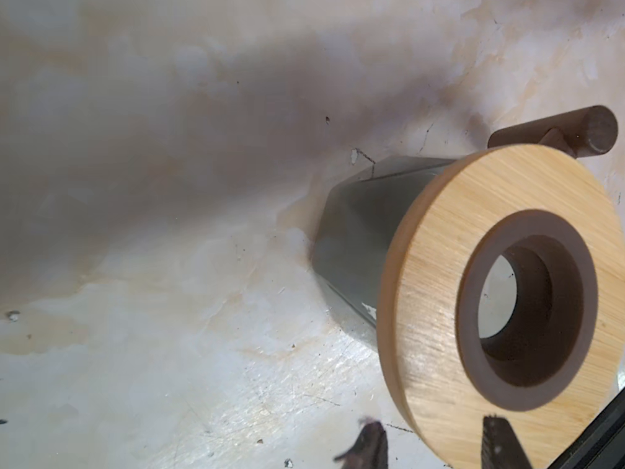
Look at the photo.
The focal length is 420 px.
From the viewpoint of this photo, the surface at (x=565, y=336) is 13.0 cm away.
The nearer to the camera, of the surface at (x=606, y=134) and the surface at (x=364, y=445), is the surface at (x=364, y=445).
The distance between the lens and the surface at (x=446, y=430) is 11.6 cm.
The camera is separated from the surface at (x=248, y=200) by 20.6 cm.
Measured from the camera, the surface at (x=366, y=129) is 21.6 cm away.
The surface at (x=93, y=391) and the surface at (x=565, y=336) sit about 18.4 cm from each other.
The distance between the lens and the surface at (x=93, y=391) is 19.9 cm.
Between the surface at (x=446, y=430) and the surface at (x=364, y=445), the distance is 4.4 cm.
